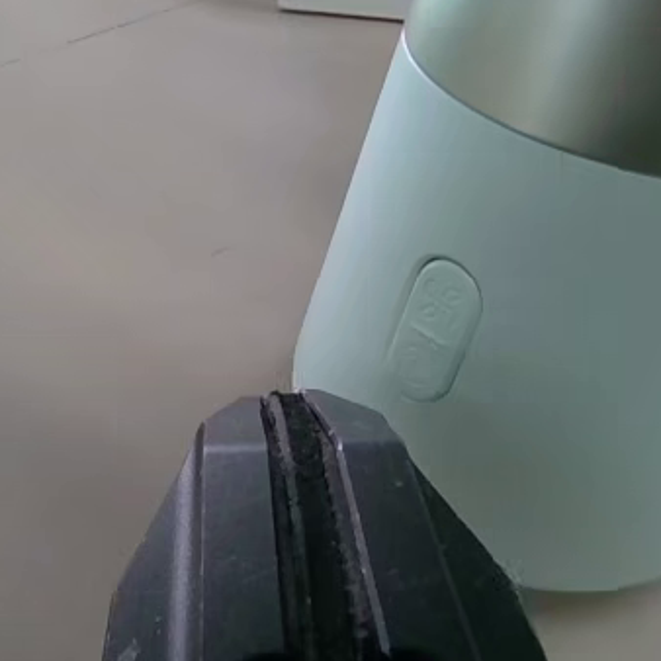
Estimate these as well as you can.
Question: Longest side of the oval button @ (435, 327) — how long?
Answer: 2.0 centimeters

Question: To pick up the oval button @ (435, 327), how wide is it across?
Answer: 1.1 centimeters

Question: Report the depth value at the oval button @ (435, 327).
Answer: 10.6 centimeters

